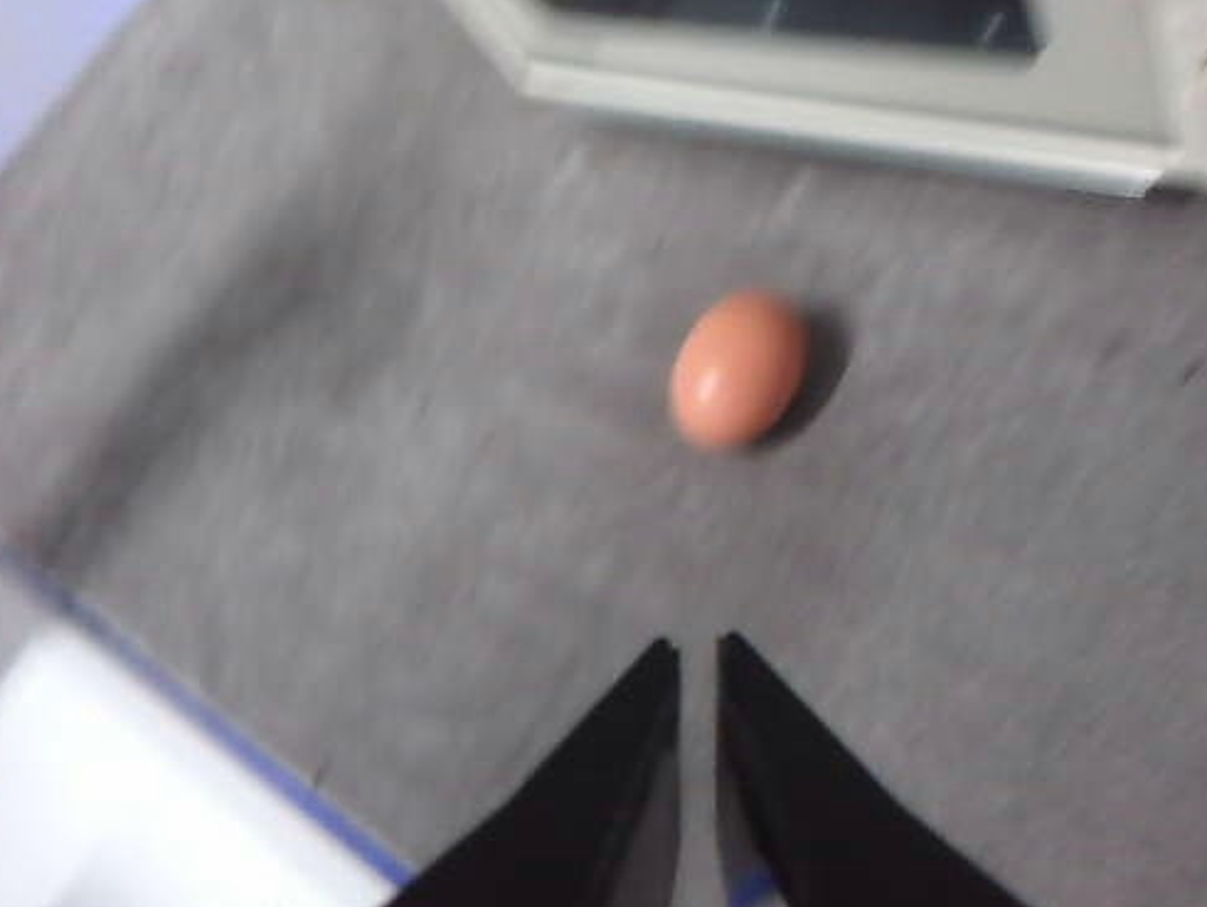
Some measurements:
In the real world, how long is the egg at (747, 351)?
Around 0.061 m

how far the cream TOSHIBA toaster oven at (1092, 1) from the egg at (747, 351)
Around 0.148 m

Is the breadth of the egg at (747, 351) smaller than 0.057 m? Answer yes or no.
Yes

